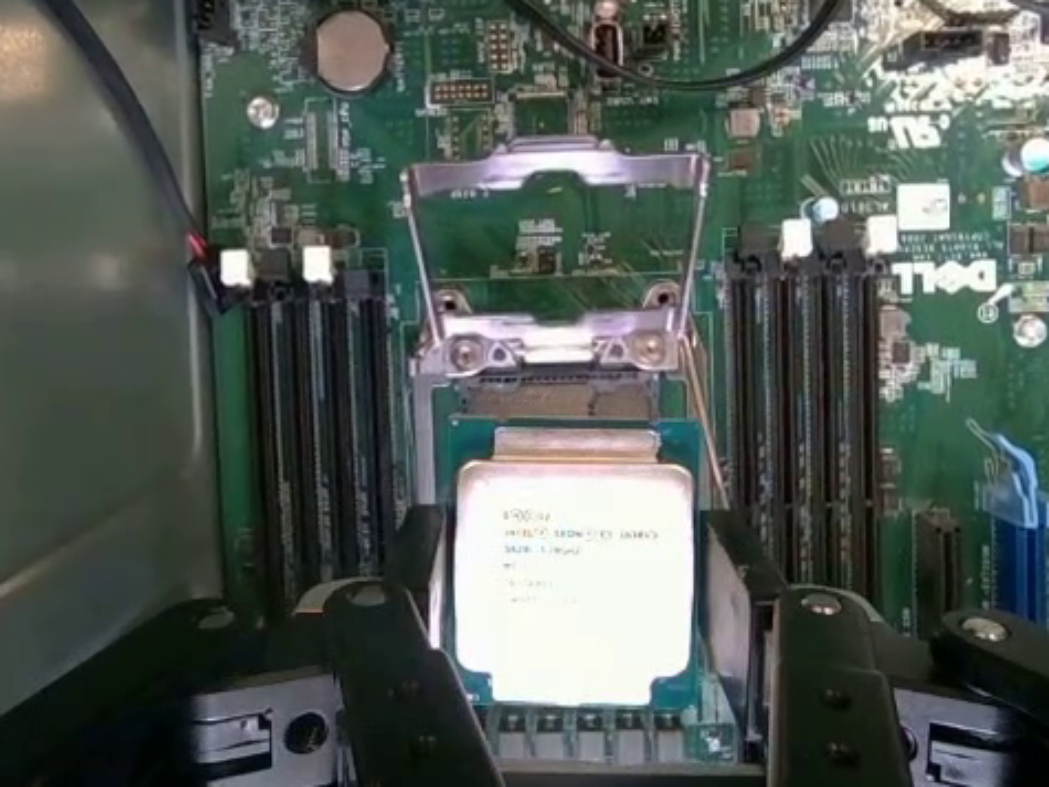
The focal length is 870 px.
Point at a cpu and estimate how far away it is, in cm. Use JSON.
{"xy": [575, 580], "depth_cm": 14.0}
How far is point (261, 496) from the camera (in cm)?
22.8
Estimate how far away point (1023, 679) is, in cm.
9.0
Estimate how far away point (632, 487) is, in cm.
14.1
